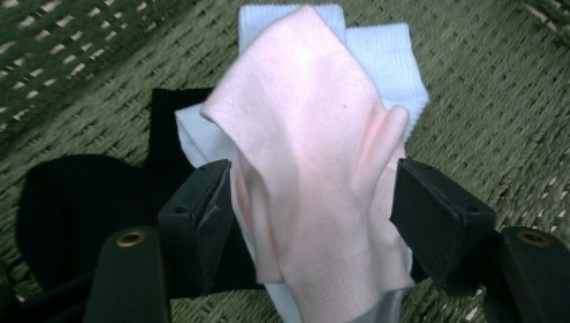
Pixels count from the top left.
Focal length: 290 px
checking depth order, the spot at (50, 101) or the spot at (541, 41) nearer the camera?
The spot at (50, 101).
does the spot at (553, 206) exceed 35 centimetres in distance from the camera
No.
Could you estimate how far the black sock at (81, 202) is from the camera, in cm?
Approximately 15.3 centimetres.
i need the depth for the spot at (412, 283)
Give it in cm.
Approximately 12.5 centimetres.
